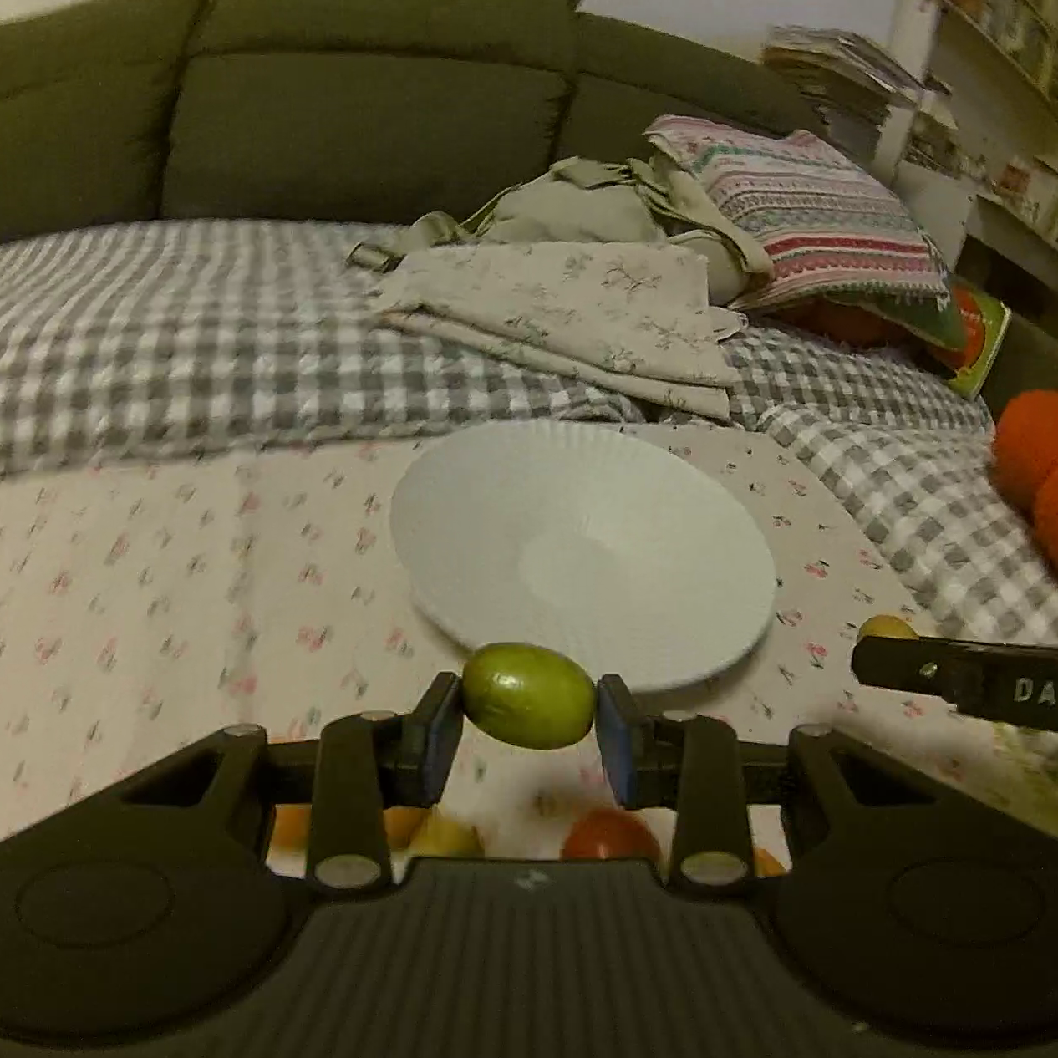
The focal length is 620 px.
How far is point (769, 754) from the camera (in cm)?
9.7
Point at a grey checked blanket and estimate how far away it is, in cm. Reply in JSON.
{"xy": [121, 348], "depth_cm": 36.8}
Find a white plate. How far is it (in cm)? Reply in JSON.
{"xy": [581, 499], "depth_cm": 39.3}
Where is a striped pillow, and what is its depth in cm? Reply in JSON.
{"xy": [806, 206], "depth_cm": 59.4}
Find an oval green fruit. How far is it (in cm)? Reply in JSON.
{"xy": [528, 695], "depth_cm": 14.2}
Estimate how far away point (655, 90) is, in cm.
81.0
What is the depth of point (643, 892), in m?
0.057
